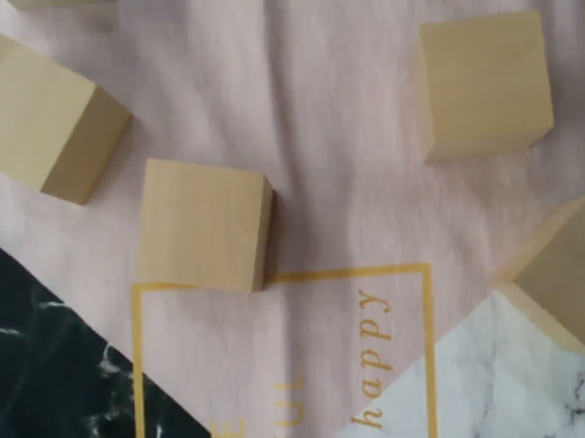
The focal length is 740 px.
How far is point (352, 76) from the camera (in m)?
0.425
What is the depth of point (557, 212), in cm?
41.1
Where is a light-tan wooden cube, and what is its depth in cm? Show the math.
Position in the image: (207, 202)
Opposite edges: (142, 219), (267, 233)
Size in the image = √((267 - 142)² + (233 - 219)²) = 126 px
Physical size ≈ 6.2 cm
Distance = focal length · physical size / size in the image = 740 · 6.2 / 126 = 36.4 cm
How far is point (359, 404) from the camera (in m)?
0.425
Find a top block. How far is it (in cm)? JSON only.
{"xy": [480, 73], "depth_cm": 36.8}
